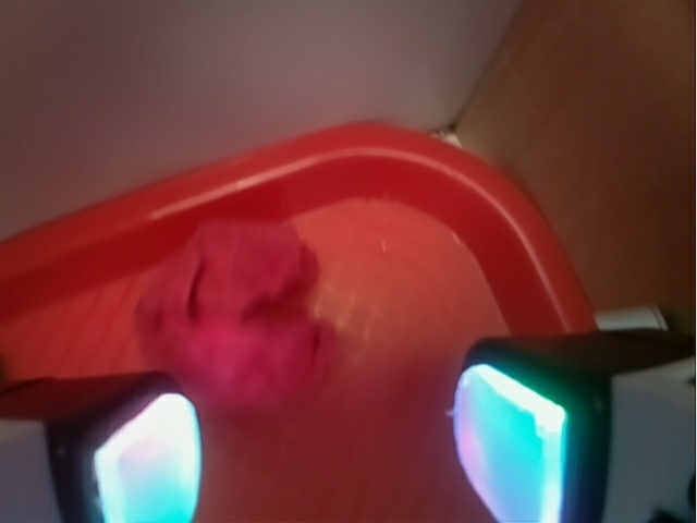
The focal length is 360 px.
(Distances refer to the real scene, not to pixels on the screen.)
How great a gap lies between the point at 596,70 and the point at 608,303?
0.187 feet

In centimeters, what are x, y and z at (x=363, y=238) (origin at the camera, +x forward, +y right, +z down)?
(11.5, 1.0, -0.9)

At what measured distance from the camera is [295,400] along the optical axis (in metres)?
0.103

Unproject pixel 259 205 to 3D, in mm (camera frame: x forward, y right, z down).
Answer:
(109, -22, -19)

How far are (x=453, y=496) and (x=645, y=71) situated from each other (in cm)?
11.1

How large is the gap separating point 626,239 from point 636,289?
1.2 cm

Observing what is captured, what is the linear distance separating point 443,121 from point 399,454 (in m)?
0.111

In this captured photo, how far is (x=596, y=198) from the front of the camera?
8.3 cm

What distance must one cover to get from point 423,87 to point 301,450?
0.368ft

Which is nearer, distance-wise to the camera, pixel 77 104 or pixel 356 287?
pixel 77 104

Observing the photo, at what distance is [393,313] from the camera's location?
109 mm

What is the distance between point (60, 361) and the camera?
0.340 ft

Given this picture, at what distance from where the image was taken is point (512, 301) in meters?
0.107

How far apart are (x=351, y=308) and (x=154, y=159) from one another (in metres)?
0.070

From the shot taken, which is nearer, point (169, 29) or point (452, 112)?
point (169, 29)

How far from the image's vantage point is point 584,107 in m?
0.077

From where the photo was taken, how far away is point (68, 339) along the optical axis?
10.5 centimetres

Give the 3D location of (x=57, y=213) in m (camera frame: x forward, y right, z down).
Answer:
(0.098, -0.079, -0.015)

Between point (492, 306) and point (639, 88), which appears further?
point (492, 306)

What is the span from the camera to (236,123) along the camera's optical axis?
0.095m

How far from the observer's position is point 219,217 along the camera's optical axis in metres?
0.107
